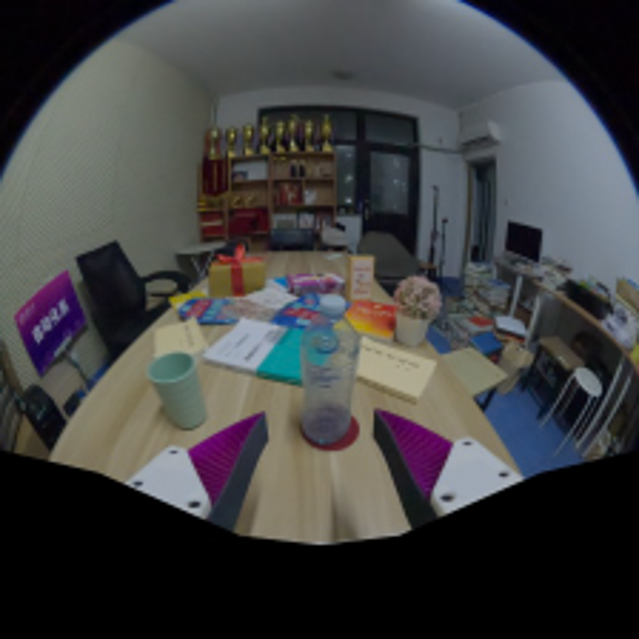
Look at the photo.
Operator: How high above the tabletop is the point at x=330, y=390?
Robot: 12 cm
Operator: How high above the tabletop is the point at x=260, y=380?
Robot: 0 cm
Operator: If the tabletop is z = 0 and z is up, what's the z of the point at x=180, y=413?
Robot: 4 cm
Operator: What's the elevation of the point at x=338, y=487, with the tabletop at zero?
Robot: 0 cm
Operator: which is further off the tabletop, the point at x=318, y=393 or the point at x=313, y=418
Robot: the point at x=318, y=393
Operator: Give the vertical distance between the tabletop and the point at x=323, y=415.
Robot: 7 cm
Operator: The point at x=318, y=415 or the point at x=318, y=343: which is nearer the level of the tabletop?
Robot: the point at x=318, y=415
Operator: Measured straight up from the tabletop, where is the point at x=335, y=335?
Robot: 19 cm
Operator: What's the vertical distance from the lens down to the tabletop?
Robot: 31 cm
